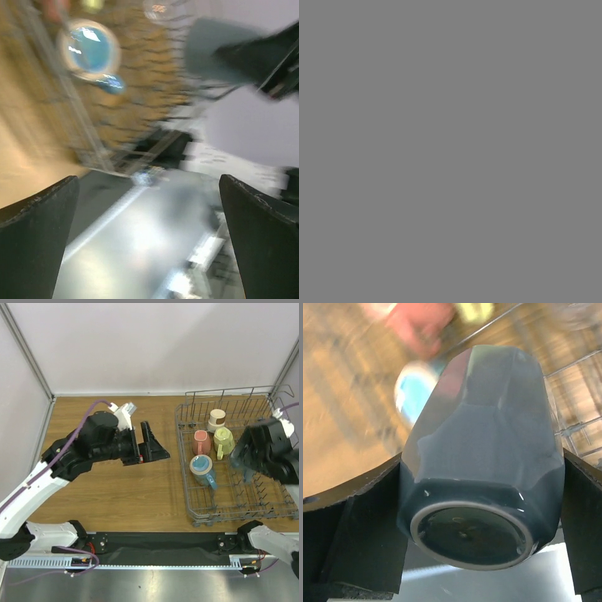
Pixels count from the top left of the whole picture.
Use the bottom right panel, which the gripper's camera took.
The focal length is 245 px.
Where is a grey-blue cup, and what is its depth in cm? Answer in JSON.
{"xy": [482, 440], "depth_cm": 10.4}
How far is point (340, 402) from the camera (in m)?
0.512
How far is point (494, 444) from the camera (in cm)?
10.2
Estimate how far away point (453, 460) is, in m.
0.098
